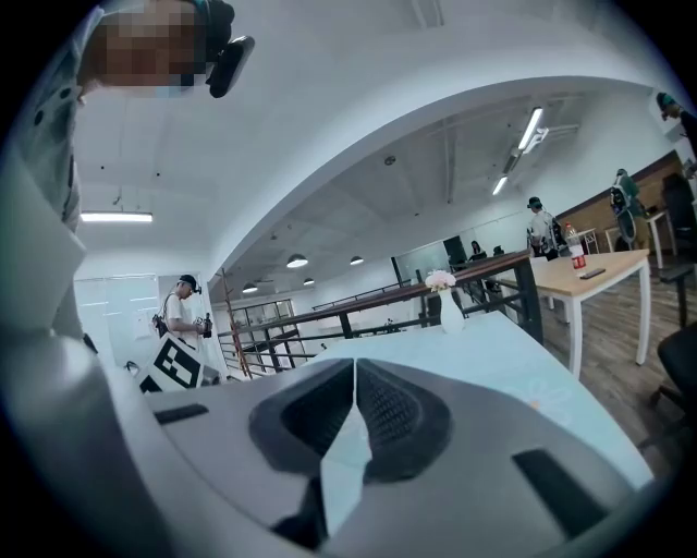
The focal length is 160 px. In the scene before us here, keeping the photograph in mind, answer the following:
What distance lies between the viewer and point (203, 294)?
109.74 inches

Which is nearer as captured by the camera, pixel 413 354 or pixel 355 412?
pixel 355 412

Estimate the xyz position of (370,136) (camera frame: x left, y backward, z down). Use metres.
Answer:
(-0.117, -1.032, -1.077)

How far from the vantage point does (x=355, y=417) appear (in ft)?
1.091

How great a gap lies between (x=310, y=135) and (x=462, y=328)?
203.8 centimetres

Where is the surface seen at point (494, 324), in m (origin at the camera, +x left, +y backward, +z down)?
(-0.592, -0.561, 0.200)

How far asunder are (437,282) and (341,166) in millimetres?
1272

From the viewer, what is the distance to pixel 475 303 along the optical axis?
3076 millimetres

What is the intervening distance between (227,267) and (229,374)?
7.335 ft

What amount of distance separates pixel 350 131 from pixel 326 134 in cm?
28.7

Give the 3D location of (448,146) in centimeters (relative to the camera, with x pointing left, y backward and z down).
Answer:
(-200.5, -272.1, -283.1)

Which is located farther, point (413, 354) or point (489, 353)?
point (413, 354)

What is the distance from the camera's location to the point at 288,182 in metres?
1.466

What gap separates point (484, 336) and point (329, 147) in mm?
1681

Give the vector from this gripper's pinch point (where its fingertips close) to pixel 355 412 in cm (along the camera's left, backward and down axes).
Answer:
(-0.7, -24.6, 29.5)

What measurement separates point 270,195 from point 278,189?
0.150 metres

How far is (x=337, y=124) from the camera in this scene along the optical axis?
1175 mm

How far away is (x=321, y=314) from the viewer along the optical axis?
1.362 meters

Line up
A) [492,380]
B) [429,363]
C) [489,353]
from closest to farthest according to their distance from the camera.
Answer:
1. [492,380]
2. [489,353]
3. [429,363]

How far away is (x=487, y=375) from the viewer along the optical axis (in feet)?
1.037

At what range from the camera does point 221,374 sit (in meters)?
2.518

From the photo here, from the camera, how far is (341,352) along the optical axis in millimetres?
859

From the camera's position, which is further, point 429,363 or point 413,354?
point 413,354

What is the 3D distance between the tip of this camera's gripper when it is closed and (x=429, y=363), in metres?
0.524

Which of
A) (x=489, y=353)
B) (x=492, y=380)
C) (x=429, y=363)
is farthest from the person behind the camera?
(x=429, y=363)
